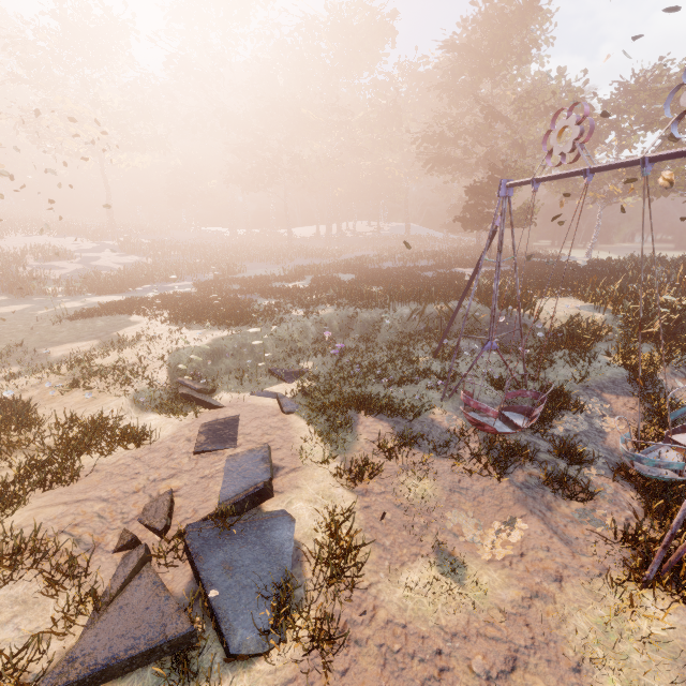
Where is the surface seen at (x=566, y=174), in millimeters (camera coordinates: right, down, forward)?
(4691, -3543, 7199)

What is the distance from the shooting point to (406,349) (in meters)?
15.1

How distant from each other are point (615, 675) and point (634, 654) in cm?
43

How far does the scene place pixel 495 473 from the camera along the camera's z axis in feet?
25.6

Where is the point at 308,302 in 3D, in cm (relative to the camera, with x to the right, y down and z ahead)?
(-200, -230, 1966)

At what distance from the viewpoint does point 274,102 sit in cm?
4603

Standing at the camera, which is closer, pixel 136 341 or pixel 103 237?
pixel 136 341

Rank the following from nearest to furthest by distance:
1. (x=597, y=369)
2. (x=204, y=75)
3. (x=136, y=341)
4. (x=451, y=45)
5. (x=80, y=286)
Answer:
(x=597, y=369) < (x=136, y=341) < (x=80, y=286) < (x=451, y=45) < (x=204, y=75)

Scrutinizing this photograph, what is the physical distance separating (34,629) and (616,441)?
475 inches

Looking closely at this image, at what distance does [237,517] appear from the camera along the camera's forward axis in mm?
6348

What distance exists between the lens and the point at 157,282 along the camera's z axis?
3262cm

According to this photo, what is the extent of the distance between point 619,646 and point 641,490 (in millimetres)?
3652

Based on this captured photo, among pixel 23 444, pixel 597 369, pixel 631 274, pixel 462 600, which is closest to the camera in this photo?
pixel 462 600

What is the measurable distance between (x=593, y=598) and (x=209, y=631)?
549 centimetres

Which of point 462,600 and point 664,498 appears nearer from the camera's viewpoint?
point 462,600

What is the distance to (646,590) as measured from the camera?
16.5 feet

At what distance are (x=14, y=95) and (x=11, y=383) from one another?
95.4 metres

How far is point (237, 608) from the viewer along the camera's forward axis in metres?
4.88

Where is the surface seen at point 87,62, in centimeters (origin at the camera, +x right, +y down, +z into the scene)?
(-3084, -3381, 4138)

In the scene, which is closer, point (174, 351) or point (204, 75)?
point (174, 351)

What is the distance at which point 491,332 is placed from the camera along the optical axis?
33.7ft

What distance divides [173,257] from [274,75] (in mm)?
31343

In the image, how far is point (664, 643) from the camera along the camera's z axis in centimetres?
438
